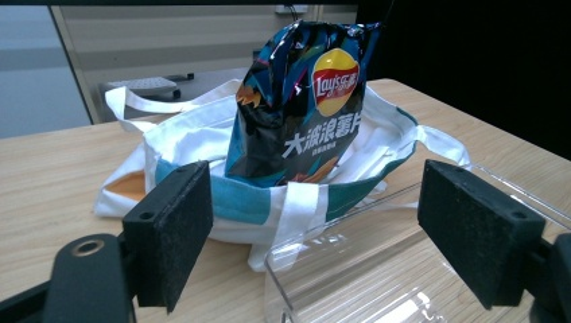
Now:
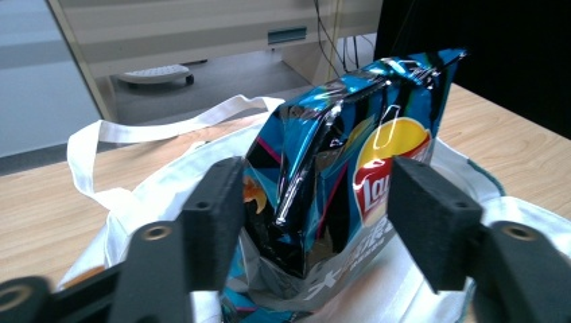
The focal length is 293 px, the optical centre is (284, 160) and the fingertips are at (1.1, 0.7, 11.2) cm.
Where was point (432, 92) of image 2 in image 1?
[359, 42]
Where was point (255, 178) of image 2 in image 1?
[253, 84]
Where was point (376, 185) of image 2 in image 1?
[324, 82]
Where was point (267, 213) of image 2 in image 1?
[261, 103]
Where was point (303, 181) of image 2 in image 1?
[278, 59]
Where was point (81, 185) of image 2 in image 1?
[119, 117]
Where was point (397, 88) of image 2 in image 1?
[336, 31]
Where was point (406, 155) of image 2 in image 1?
[342, 71]
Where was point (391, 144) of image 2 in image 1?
[333, 62]
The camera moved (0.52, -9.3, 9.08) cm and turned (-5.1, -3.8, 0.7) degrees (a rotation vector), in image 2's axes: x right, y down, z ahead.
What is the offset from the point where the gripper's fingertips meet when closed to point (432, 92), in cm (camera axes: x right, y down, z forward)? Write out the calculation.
Match in image 1: (359, 42)
Lens distortion: small
Corrected for the turn = (359, 42) rotated by (5.1, 3.8, -0.7) degrees = (382, 7)
Shift in y = 7 - 92 = -85 px
Pixels from centre = 7 - 160 = -153 px
Depth = (focal length · move down - pixels from centre · move ahead) / shift = (293 · (-9.3) - (-153) · 9.08) / (-85) = (-2724.9 - (-1389.24)) / (-85) = -1335.66 / (-85) = 15.7 cm
Right of the camera = (x - centre x) · depth / focal length = (432 - 284) · 15.7 / 293 = 7.9 cm
Down from the camera = (y - centre y) · depth / focal length = (92 - 160) · 15.7 / 293 = -3.6 cm
From the fingertips = (right, down, depth) - fingertips = (7.9, -3.6, 15.7) - (1.1, 0.7, 11.2) = (6.8, -4.3, 4.5) cm
Is that point where the fingertips would close? no
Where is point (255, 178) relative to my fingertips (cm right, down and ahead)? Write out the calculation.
Match in image 1: (253, 84)
Lens distortion: small
Corrected for the turn = (253, 84) rotated by (5.1, 3.8, -0.7) degrees = (271, 56)
Shift in y = 56 - 178 = -122 px
Pixels from centre = 56 - 160 = -104 px
Depth = (focal length · move down - pixels from centre · move ahead) / shift = (293 · (-9.3) - (-104) · 9.08) / (-122) = (-2724.9 - (-944.32)) / (-122) = -1780.58 / (-122) = 14.6 cm
Right of the camera = (x - centre x) · depth / focal length = (255 - 284) · 14.6 / 293 = -1.4 cm
Down from the camera = (y - centre y) · depth / focal length = (178 - 160) · 14.6 / 293 = 0.9 cm
From the fingertips = (right, down, depth) - fingertips = (-1.4, 0.9, 14.6) - (1.1, 0.7, 11.2) = (-2.5, 0.2, 3.4) cm
Is that point where the fingertips would close? no
